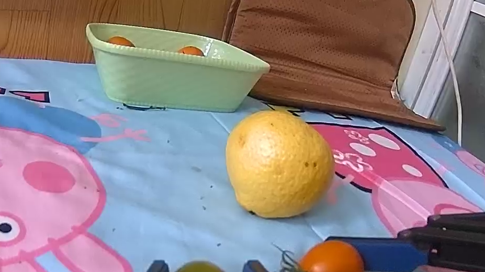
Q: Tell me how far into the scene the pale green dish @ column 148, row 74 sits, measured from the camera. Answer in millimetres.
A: 326
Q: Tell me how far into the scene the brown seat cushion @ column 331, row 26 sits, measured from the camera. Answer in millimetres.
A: 575
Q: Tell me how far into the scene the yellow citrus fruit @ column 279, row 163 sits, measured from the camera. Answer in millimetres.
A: 204
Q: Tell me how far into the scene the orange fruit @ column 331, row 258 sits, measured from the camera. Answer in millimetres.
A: 178
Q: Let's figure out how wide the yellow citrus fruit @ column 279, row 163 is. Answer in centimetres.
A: 6.1
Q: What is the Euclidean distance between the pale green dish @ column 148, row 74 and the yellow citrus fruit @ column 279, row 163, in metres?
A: 0.173
